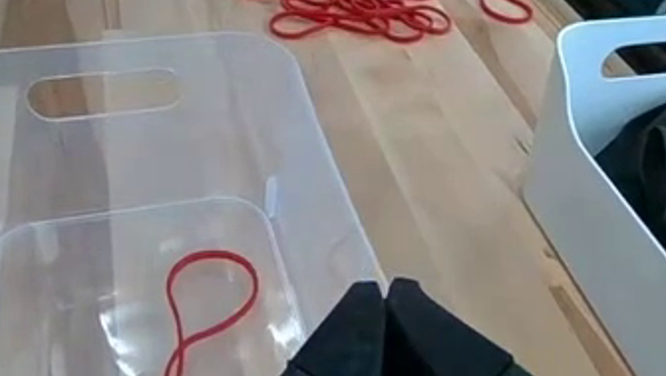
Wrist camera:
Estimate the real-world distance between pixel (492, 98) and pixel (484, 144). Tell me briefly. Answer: Around 4.3 cm.
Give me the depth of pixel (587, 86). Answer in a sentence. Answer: It's 29.4 cm away.
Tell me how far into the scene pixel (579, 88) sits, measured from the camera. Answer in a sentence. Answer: It's 29.2 cm away.
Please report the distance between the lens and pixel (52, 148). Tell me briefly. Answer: Depth: 30.7 cm.
